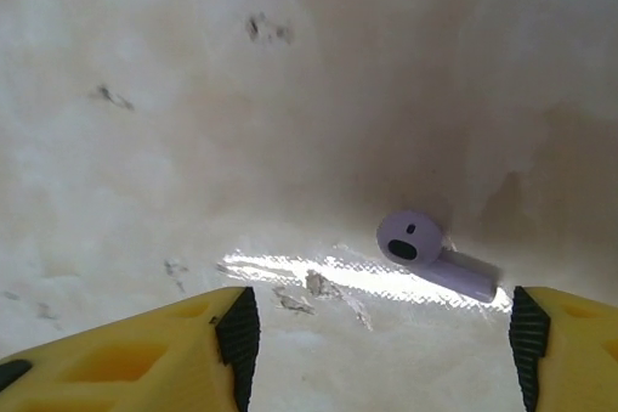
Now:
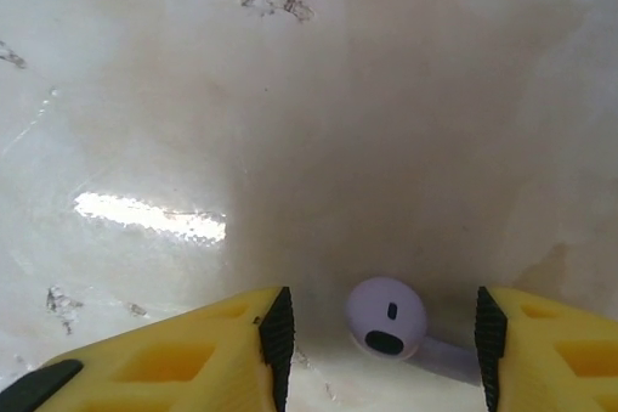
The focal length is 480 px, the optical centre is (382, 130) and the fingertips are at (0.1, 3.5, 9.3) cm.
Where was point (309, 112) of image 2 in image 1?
[305, 104]
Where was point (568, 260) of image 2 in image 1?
[522, 185]
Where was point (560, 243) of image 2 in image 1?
[511, 172]
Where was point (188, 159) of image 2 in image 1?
[234, 153]
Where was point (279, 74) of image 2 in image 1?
[282, 81]
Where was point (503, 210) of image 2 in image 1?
[459, 152]
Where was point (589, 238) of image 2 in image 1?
[534, 164]
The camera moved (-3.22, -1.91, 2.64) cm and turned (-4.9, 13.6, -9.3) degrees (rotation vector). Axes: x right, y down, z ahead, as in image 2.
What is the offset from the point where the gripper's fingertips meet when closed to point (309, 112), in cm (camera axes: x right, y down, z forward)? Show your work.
In image 1: (305, 104)
Lens distortion: small
Corrected for the turn = (305, 104) rotated by (4.9, -13.6, 9.3) degrees = (189, 36)
Parallax in x = 189 - 309 = -120 px
Pixels from centre = 189 - 382 = -193 px
Depth = (focal length · move right - pixels from centre · move ahead) / parallax = (480 · (-3.22) - (-193) · 2.64) / (-120) = (-1545.6 - (-509.52)) / (-120) = -1036.08 / (-120) = 8.6 cm
Right of the camera = (x - centre x) · depth / focal length = (309 - 382) · 8.6 / 480 = -1.3 cm
Down from the camera = (y - centre y) · depth / focal length = (112 - 130) · 8.6 / 480 = -0.3 cm
From the fingertips = (right, down, depth) - fingertips = (-1.3, -0.3, 8.6) - (0.1, 3.5, 9.3) = (-1.4, -3.8, -0.7) cm
Between the fingers? no
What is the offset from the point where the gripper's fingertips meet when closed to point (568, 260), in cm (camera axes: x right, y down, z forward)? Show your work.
In image 1: (522, 185)
Lens distortion: small
Corrected for the turn = (522, 185) rotated by (4.9, -13.6, 9.3) degrees = (397, 154)
Parallax in x = 397 - 568 = -171 px
Pixels from centre = 397 - 382 = 15 px
Depth = (focal length · move right - pixels from centre · move ahead) / parallax = (480 · (-3.22) - 15 · 2.64) / (-171) = (-1545.6 - 39.6) / (-171) = -1585.2 / (-171) = 9.3 cm
Right of the camera = (x - centre x) · depth / focal length = (568 - 382) · 9.3 / 480 = 3.6 cm
Down from the camera = (y - centre y) · depth / focal length = (260 - 130) · 9.3 / 480 = 2.5 cm
From the fingertips = (right, down, depth) - fingertips = (3.6, 2.5, 9.3) - (0.1, 3.5, 9.3) = (3.5, -1.0, 0.0) cm
Between the fingers? maybe
